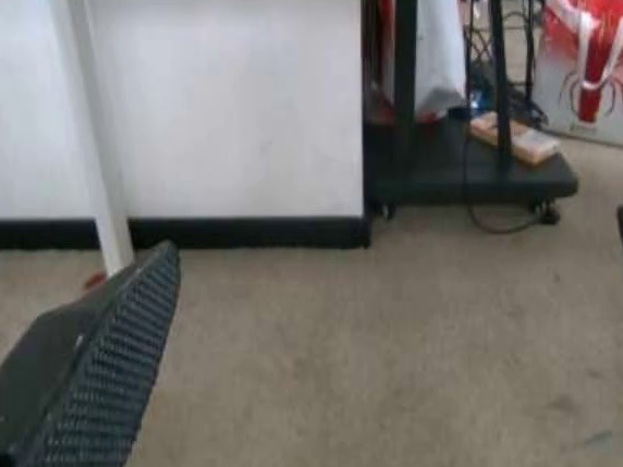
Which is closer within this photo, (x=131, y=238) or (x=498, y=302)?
(x=498, y=302)

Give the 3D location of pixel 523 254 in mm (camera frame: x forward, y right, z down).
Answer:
(929, 383, 29)

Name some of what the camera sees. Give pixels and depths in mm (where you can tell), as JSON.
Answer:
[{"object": "black wheeled stand", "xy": [471, 166], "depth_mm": 1023}, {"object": "black skirting board", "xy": [154, 233]}]

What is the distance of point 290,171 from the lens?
93.2 centimetres

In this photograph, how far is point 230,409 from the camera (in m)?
0.710

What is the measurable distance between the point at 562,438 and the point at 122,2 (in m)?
0.785

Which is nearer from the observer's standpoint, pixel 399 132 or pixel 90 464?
pixel 90 464

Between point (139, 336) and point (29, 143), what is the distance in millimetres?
967

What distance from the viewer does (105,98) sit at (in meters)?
0.905

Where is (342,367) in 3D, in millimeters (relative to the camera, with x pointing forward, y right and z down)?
(754, 47, 142)

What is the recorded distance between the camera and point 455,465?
62.1 cm

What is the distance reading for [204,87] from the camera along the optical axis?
0.887 m

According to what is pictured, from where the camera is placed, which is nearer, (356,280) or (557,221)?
(356,280)

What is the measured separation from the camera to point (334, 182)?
934 mm

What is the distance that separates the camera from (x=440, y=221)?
102.5 centimetres

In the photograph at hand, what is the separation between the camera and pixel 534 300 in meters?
0.834

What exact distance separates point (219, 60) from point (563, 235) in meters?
0.669

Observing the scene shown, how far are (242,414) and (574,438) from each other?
0.415 metres
